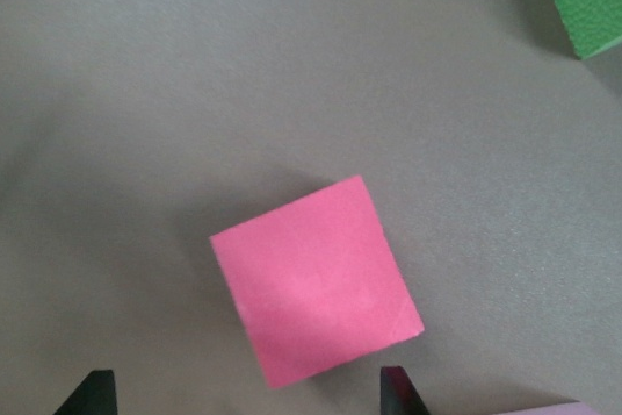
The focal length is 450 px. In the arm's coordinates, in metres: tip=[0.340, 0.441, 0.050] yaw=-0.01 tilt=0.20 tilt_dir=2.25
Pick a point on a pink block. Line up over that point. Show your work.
Pink block: at (320, 295)
Where the gripper would land: (270, 338)
Error right in the picture ≈ 0.027 m
Error up in the picture ≈ 0.030 m
Picture right, in the arm's axes = (cos(yaw), sin(yaw)) = (cos(-0.01), sin(-0.01)) = (1.000, -0.010)
Picture up, in the arm's axes = (-sin(yaw), cos(yaw)) = (0.010, 1.000)
Move = error right * picture right + error up * picture up = 0.027 * (1.000, -0.010) + 0.030 * (0.010, 1.000) = (0.027, 0.030) m
Target = tip + move = (0.340, 0.441) + (0.027, 0.030) = (0.367, 0.471) m
Distance to move = sqrt(0.027^2 + 0.030^2) = 0.040 m
Already lined up (within 0.02 m)? 0.040 >= 0.02, so no
